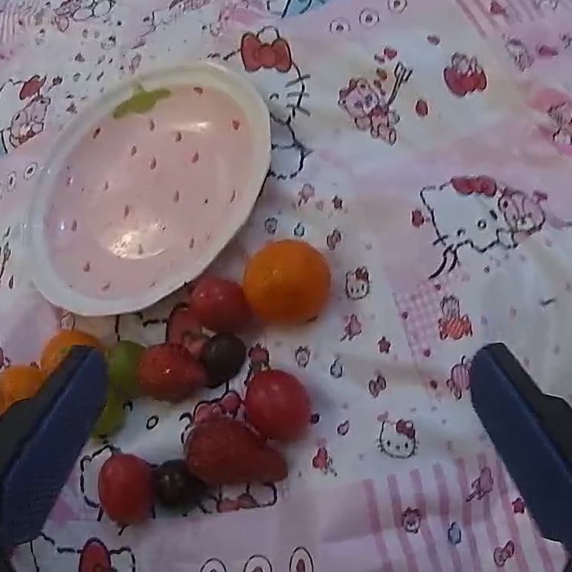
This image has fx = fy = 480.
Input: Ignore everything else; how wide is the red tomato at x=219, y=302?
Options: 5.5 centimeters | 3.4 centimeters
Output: 3.4 centimeters
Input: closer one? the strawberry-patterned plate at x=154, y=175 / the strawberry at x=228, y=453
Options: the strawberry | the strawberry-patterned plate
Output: the strawberry
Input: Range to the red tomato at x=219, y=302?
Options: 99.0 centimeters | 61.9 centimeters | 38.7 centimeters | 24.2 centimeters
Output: 24.2 centimeters
